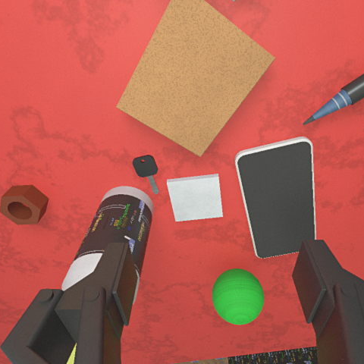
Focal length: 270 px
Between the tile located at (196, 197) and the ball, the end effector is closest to the tile.
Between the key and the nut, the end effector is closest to the key.
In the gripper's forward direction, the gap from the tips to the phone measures 16 cm.
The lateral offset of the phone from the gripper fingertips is 8 cm right.
